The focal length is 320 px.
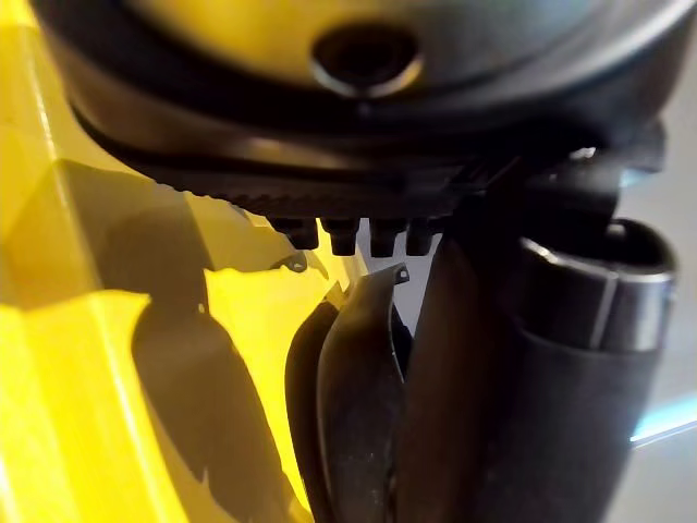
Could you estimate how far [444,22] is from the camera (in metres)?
0.037

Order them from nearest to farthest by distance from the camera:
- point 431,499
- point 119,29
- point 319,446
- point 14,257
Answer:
point 119,29 < point 431,499 < point 14,257 < point 319,446

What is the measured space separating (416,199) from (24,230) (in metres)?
0.115

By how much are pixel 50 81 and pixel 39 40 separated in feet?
0.048

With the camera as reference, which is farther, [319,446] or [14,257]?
[319,446]

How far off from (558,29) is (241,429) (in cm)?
11.9

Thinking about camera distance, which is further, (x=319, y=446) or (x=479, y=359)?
(x=319, y=446)

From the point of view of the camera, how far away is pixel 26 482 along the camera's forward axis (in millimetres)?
59

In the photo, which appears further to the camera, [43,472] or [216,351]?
[216,351]

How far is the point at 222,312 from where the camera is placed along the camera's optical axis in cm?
11.0

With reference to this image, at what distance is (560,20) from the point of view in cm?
3.7

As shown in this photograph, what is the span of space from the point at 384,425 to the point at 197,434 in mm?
65

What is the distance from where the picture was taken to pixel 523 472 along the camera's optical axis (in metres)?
0.049

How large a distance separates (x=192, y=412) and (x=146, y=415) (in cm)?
1.3

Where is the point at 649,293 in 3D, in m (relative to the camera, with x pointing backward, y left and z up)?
(-0.042, -0.037, -0.002)

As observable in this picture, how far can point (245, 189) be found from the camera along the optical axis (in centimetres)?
6.1

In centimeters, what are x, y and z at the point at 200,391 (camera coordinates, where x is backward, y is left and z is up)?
(-9.4, 4.7, -3.3)

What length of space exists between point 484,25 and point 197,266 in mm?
100

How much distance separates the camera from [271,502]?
113 mm

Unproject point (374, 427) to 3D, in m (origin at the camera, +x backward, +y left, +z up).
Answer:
(-0.125, -0.004, -0.057)

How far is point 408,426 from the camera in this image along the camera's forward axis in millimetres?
69

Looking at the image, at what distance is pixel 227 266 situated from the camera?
12.2 cm

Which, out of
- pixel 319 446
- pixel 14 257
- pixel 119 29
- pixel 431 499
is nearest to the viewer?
pixel 119 29
